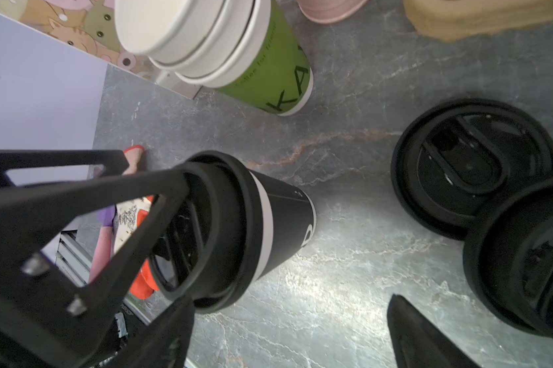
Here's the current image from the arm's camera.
- If the frame were rotated by one half-turn, where would the pink cup at (325, 6) sit relative to the black lid at (534, 241), left or right?
- Right
- Two claims: the black lid at (534, 241) is to the left of the pink cup at (325, 6), or the black lid at (534, 241) is to the right of the pink cup at (325, 6), from the camera's view. Which direction appears in the true claim: right or left?
- Right
